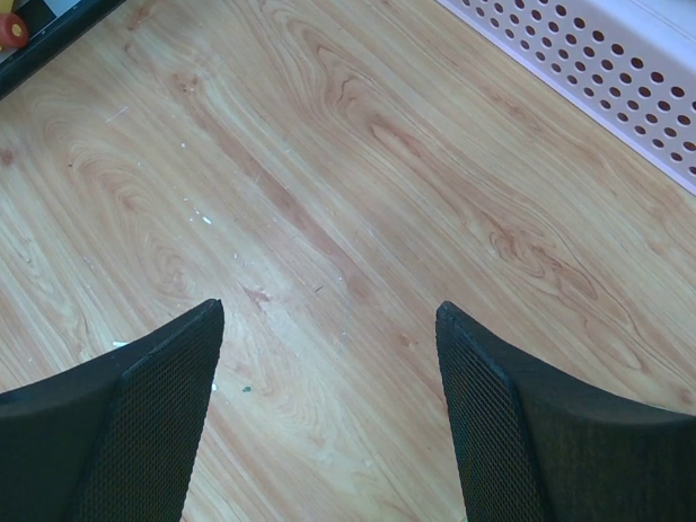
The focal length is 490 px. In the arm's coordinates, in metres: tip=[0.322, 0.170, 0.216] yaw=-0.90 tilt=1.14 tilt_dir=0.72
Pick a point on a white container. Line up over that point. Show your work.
White container: at (695, 71)
Where the gripper would land: (367, 353)
Offset right in the image ~ 0.194 m
Offset up in the image ~ 0.151 m
Image right, in the arm's axes = (cos(yaw), sin(yaw)) = (cos(-0.90), sin(-0.90)) = (0.622, -0.783)
Image up, in the arm's axes = (-sin(yaw), cos(yaw)) = (0.783, 0.622)
Move = offset right * image right + offset up * image up = 0.194 * (0.622, -0.783) + 0.151 * (0.783, 0.622) = (0.239, -0.058) m
New position = tip + move = (0.322, 0.170) + (0.239, -0.058) = (0.561, 0.112) m
Distance to move = sqrt(0.239**2 + (-0.058)**2) = 0.246 m
Lined up before the move (within 0.02 m)? 0.246 >= 0.02, so no
